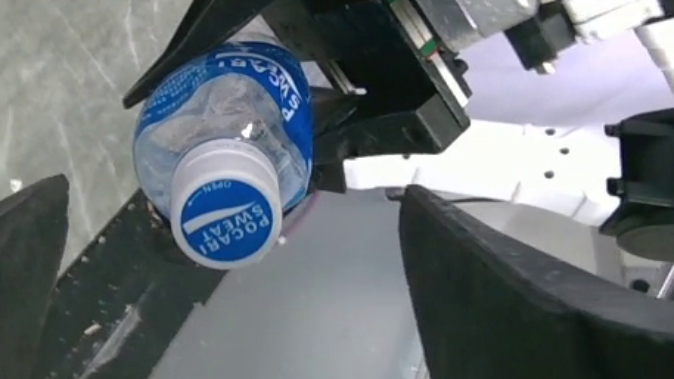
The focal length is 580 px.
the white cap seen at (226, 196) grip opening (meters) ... 0.028
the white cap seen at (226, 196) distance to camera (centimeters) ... 14.8
